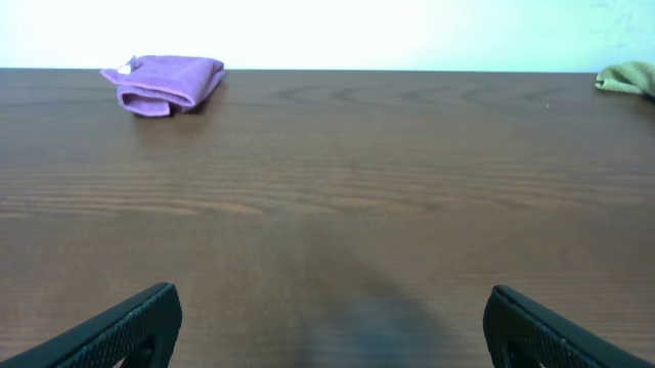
[request] Sideways and up-down adjustment to point the claw at the purple cloth at column 169, row 81 in centimetres? Count right and up as positive.
[reply] [-21.5, +0.2]
[request] how far in front of the tool tip is the purple cloth at column 169, row 81, along the approach
In centimetres, please.
[reply] 38.4
